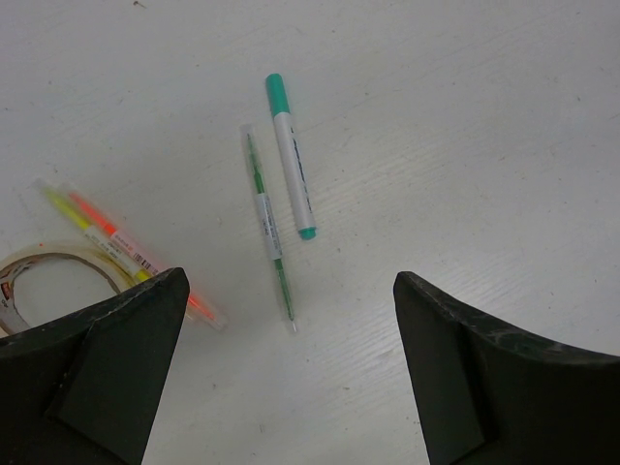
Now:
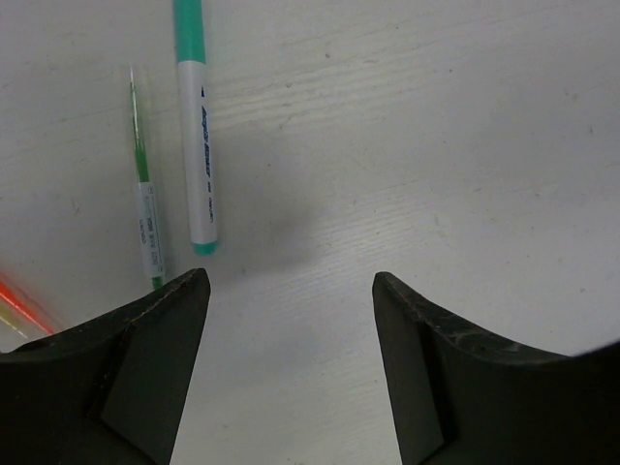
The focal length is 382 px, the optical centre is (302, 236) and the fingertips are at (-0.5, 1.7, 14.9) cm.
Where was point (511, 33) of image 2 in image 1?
[489, 51]
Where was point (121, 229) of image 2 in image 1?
[250, 229]
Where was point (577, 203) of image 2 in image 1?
[591, 153]
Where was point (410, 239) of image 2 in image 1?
[460, 206]
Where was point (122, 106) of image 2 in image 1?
[243, 150]
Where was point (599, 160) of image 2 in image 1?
[595, 117]
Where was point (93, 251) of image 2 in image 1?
[233, 248]
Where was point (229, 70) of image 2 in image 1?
[306, 115]
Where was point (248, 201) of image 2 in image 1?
[333, 195]
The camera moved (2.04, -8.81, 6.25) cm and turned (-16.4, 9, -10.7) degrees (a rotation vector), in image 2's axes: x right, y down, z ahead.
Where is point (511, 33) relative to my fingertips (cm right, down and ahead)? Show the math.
In image 1: (489, 51)
Lens distortion: small
Corrected for the turn = (489, 51) rotated by (16.4, -9, 10.7) degrees = (490, -47)
Parallax in y = -47 − 33 = -80 px
Pixels from centre = -47 − 236 = -283 px
Depth = (focal length × move down − pixels from centre × move ahead) / parallax = (382 × (-8.81) − (-283) × 6.25) / (-80) = (-3365.42 − (-1768.75)) / (-80) = -1596.67 / (-80) = 20.0 cm
Right of the camera ≈ 11.1 cm
Down from the camera ≈ -10.8 cm
From the fingertips = (right, down, depth) − fingertips = (11.1, -10.8, 20.0) − (-0.5, 1.7, 14.9) = (11.6, -12.5, 5.1) cm
Between the fingers? no
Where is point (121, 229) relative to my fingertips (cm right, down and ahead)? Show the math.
In image 1: (250, 229)
Lens distortion: small
Corrected for the turn = (250, 229) rotated by (16.4, -9, 10.7) degrees = (196, 97)
Parallax in y = 97 − 229 = -132 px
Pixels from centre = 97 − 236 = -139 px
Depth = (focal length × move down − pixels from centre × move ahead) / parallax = (382 × (-8.81) − (-139) × 6.25) / (-132) = (-3365.42 − (-868.75)) / (-132) = -2496.67 / (-132) = 18.9 cm
Right of the camera = (x − centre x) × depth / focal length = (121 − 302) × 18.9 / 382 = -9.0 cm
Down from the camera = (y − centre y) × depth / focal length = (229 − 236) × 18.9 / 382 = -0.3 cm
From the fingertips = (right, down, depth) − fingertips = (-9.0, -0.3, 18.9) − (-0.5, 1.7, 14.9) = (-8.5, -2.0, 4.0) cm
Between the fingers? no
